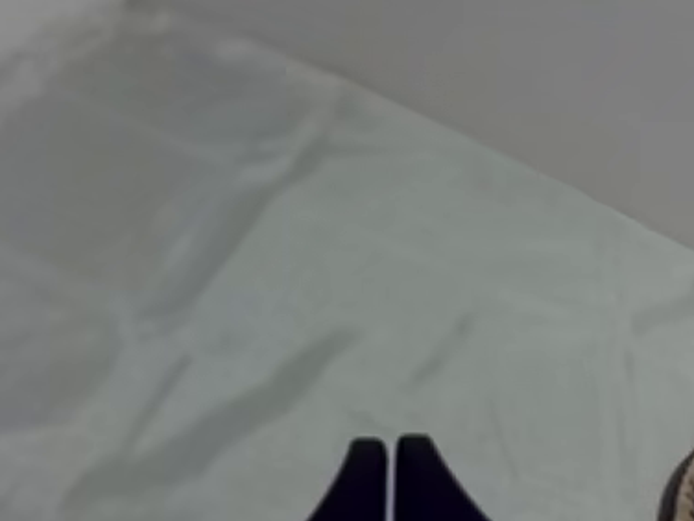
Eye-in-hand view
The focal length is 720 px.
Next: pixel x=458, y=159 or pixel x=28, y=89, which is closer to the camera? Should be pixel x=28, y=89.
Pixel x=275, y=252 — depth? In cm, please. About 46.4 centimeters from the camera.
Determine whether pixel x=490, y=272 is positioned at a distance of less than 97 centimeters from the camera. Yes.
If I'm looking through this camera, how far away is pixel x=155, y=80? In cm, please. 59.2 centimeters.
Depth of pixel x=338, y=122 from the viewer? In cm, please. Somewhere near 61.7 centimeters.
